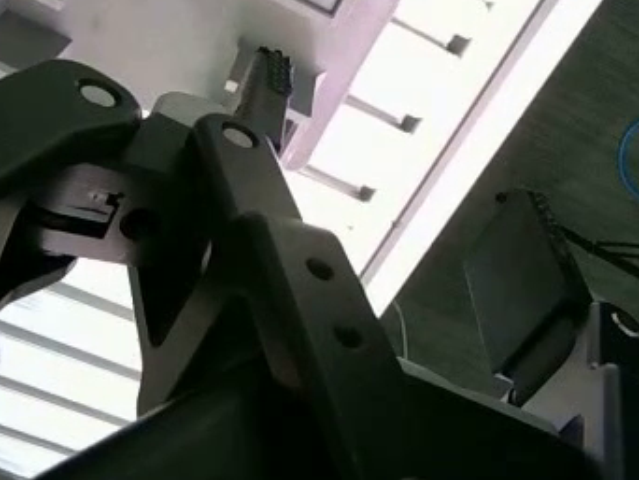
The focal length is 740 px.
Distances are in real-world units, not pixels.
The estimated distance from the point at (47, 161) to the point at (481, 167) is 25.9 cm.
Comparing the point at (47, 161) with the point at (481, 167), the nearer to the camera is the point at (47, 161).
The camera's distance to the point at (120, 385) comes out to 41.5 cm.
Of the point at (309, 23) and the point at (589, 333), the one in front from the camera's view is the point at (589, 333).
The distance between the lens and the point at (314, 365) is 7.5 cm.
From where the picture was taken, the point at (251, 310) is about 8.8 cm away.
